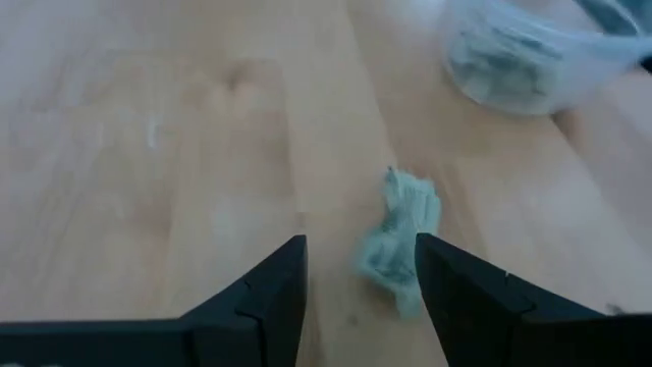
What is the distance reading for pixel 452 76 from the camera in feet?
0.605

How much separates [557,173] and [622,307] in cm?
6.1

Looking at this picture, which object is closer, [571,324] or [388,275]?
[571,324]

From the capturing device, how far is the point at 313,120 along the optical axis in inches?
6.31

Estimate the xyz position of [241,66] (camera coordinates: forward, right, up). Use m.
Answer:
(0.179, -0.047, 0.065)

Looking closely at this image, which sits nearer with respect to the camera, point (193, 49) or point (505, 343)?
point (505, 343)

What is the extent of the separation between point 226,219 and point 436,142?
10.3 centimetres

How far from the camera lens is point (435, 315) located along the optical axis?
9.1cm

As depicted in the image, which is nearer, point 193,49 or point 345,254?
point 345,254

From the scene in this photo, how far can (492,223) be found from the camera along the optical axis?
13.6 cm

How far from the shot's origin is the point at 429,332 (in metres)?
0.110

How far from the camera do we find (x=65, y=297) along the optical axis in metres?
0.106

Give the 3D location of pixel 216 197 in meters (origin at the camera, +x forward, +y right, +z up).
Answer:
(0.132, -0.045, -0.004)

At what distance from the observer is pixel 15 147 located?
0.137 m

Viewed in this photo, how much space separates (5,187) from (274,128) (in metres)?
0.107

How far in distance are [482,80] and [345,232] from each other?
0.110m

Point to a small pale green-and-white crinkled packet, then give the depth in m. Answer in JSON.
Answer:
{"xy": [400, 234], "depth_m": 0.117}

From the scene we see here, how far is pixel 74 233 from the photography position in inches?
4.67
